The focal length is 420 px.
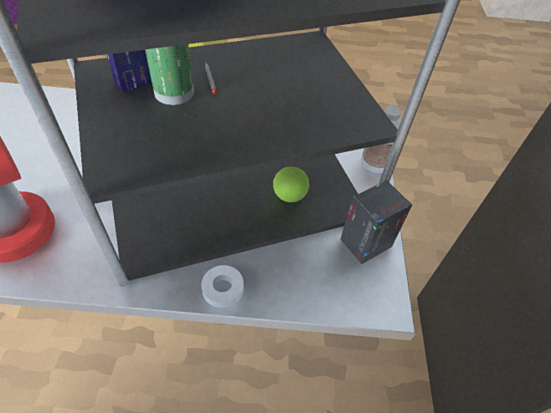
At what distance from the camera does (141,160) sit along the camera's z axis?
1.901 ft

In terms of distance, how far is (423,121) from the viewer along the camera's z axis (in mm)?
2411

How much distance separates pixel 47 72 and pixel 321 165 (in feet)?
7.534

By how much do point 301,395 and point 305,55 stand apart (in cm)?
114.9

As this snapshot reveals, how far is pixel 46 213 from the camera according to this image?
28.94 inches

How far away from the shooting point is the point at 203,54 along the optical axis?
74.8cm

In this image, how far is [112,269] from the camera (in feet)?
2.138

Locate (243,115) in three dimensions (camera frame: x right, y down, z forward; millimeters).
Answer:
(-49, -139, 649)

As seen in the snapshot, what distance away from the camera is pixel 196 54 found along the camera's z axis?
746 millimetres

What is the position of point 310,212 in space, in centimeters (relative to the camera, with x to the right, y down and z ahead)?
(6.5, 1.2, 79.5)

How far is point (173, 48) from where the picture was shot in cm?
58.7

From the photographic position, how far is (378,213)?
0.658m

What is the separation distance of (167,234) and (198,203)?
0.087 meters

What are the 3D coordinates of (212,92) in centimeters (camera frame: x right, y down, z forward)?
(-10.2, -18.4, 68.2)

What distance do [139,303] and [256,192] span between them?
293 mm

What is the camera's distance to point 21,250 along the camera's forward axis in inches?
27.53
